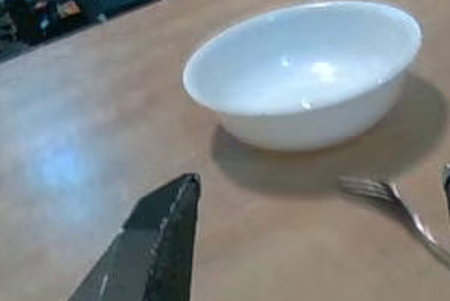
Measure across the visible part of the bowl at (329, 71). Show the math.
True size ~ 12.6 cm
Opposite edges: (194, 101), (417, 52)
Size in the image = sqrt((417 - 194)**2 + (101 - 52)**2) = 228 px
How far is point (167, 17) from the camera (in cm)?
62.5
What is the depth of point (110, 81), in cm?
51.0
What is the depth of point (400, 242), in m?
0.284
